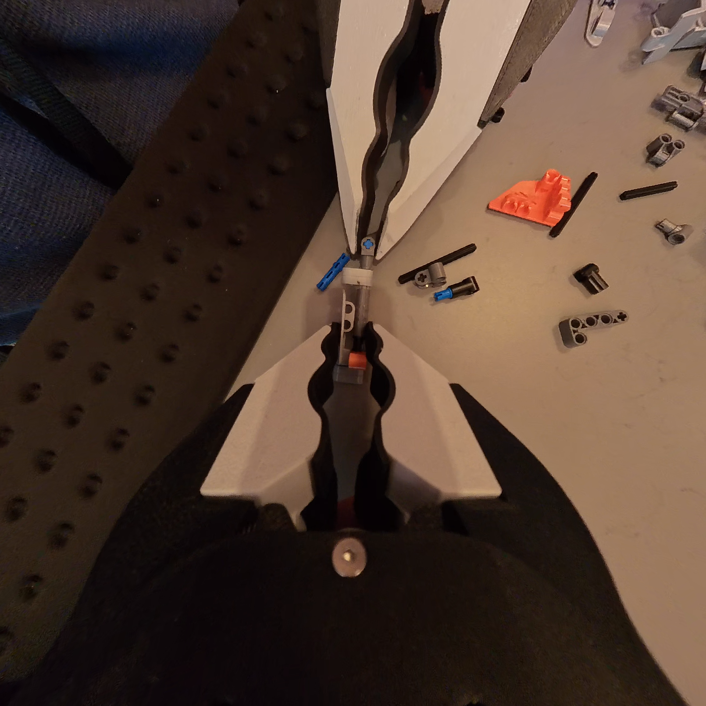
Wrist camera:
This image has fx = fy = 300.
distance camera to the point at <500, 312>: 0.163 meters.
the loose blue pin at <332, 271> camera range: 0.162 meters.
depth offset the point at <482, 152> relative to the point at <293, 425>: 0.100 meters.
